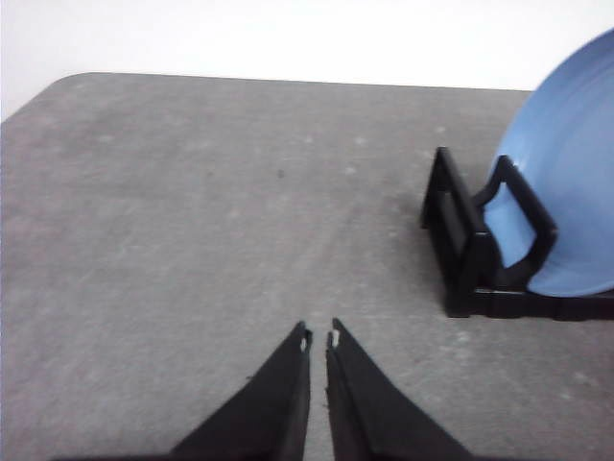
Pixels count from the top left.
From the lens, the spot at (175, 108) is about 60 centimetres away.
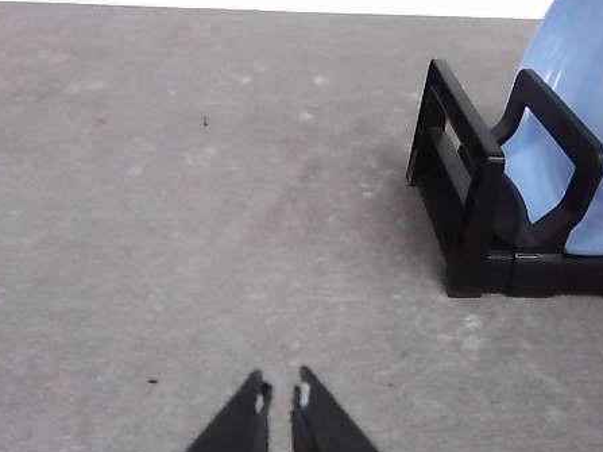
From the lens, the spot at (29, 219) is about 35 centimetres away.
